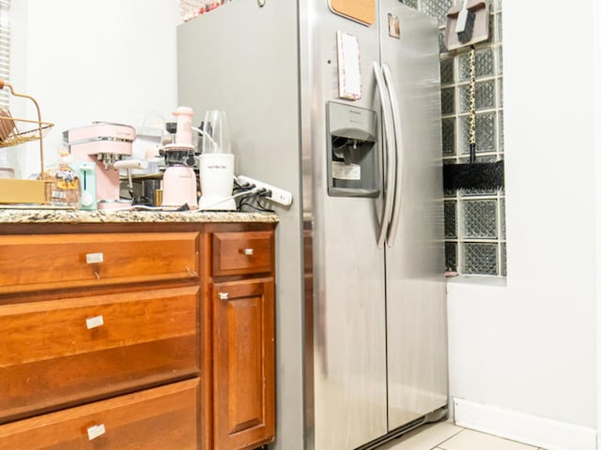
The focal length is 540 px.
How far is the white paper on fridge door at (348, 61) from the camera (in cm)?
183.5
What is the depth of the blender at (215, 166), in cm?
178.0
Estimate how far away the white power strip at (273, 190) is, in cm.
180.5
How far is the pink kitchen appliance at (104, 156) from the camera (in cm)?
174.5
